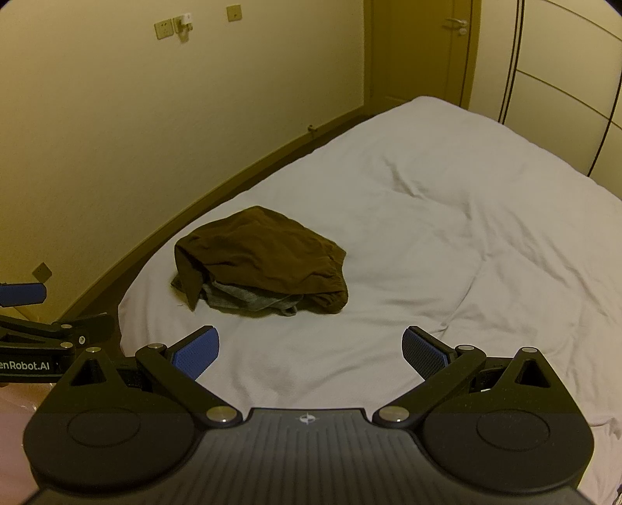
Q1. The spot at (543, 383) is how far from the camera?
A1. 6.2 centimetres

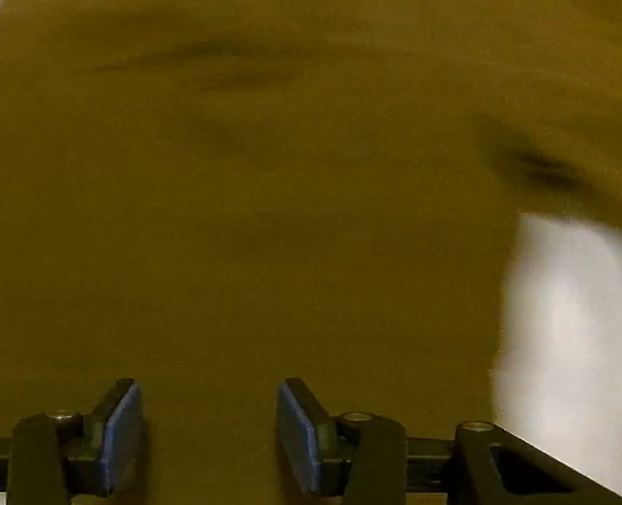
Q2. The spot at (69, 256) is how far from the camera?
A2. 19.0 centimetres

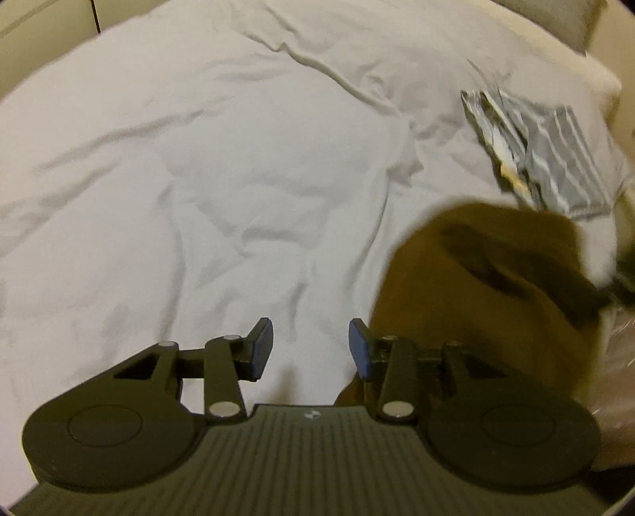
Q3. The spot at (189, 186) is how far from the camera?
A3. 26.0 centimetres

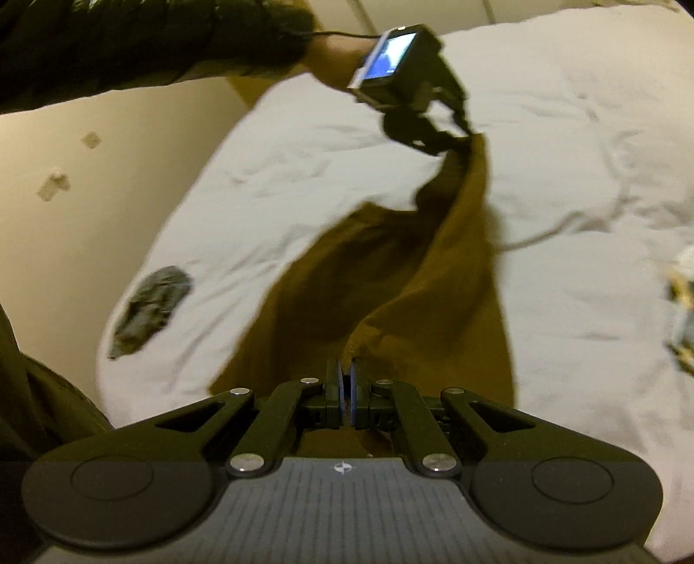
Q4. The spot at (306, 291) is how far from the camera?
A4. 44.0 centimetres

